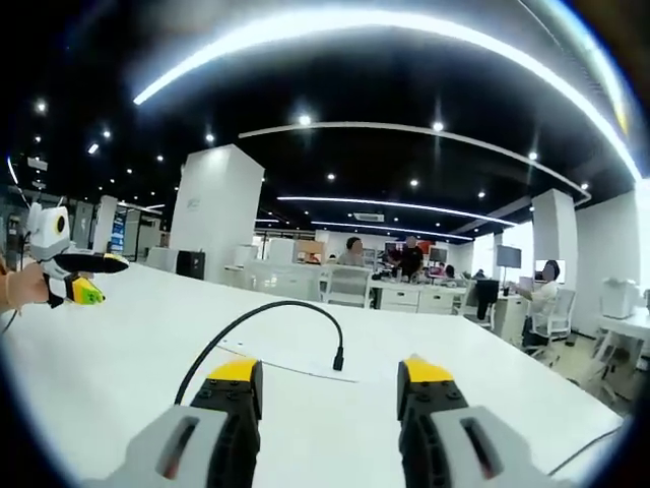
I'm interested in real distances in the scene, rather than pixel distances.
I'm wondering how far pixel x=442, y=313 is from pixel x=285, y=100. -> 3.1 m
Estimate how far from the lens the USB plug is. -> 0.3 m
